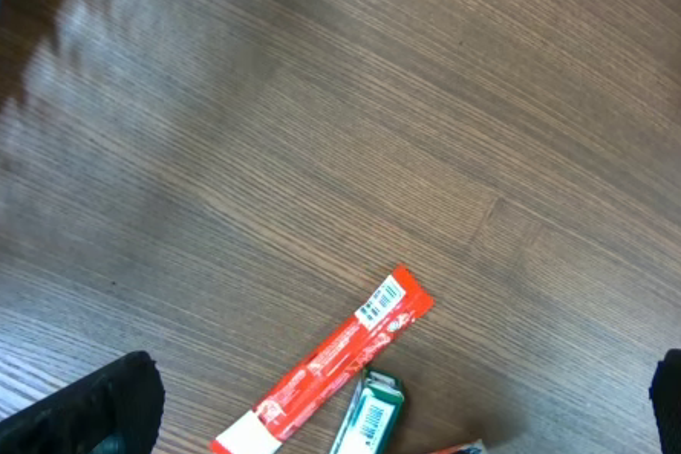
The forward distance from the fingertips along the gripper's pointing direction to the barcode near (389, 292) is 18 centimeters.
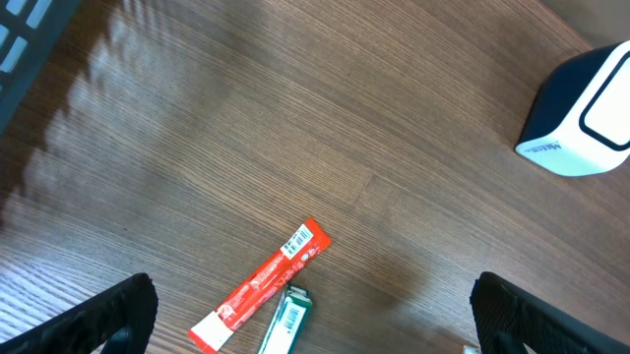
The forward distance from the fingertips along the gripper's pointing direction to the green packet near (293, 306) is 13 centimeters.
